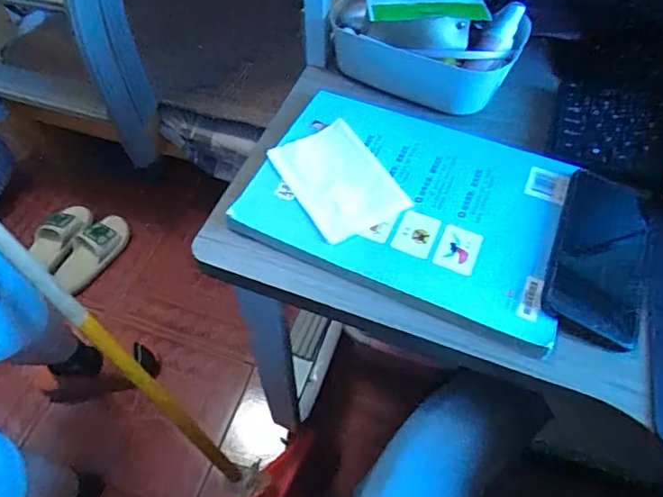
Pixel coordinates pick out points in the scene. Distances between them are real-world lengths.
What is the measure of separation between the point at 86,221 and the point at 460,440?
116.7 cm

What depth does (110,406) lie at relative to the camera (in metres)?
1.107

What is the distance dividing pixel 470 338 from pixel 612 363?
0.348 feet

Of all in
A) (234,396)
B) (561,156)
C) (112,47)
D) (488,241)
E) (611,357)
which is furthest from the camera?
(234,396)

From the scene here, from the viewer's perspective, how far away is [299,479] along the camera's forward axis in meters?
1.106

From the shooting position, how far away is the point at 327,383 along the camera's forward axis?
3.676 feet

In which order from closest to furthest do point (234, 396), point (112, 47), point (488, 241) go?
1. point (488, 241)
2. point (112, 47)
3. point (234, 396)

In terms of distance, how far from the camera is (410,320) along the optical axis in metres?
0.430

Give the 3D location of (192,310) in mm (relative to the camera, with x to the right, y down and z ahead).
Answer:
(-342, 148, 1233)

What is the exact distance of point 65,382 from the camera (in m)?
1.095

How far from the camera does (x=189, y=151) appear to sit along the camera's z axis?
1174 millimetres

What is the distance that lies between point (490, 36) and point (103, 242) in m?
1.091

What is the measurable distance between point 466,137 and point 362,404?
0.728 metres

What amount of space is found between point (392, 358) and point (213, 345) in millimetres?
416

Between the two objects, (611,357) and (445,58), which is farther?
(445,58)

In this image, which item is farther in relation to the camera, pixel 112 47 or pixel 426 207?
pixel 112 47

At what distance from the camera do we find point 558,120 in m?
0.537

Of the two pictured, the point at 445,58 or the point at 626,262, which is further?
the point at 445,58

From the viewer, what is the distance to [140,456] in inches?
42.59

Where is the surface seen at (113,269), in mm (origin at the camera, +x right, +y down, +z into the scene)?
(-555, 52, 1262)

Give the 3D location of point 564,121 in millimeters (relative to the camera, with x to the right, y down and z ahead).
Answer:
(246, -135, 535)

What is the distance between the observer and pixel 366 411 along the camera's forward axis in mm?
1100

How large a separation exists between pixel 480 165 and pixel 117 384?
0.950 meters
